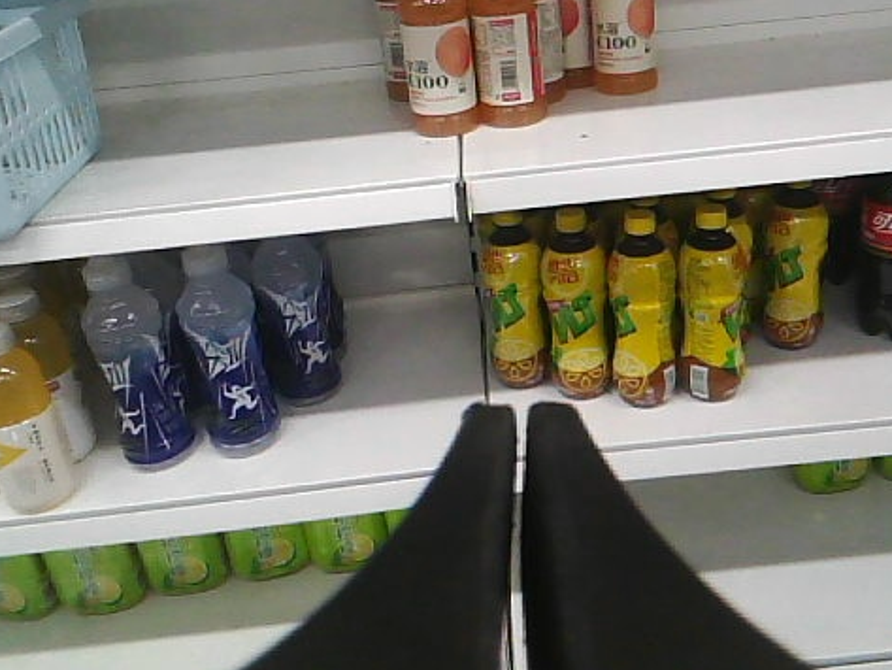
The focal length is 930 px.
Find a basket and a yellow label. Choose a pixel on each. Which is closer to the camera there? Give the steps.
Basket: pixel (8, 117), depth: about 72.4 cm
Yellow label: pixel (713, 276), depth: about 89.1 cm
Depths: 72.4 < 89.1
Closer to the camera: basket
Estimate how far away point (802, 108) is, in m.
0.848
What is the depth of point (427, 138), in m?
0.866
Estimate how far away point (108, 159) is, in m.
0.884
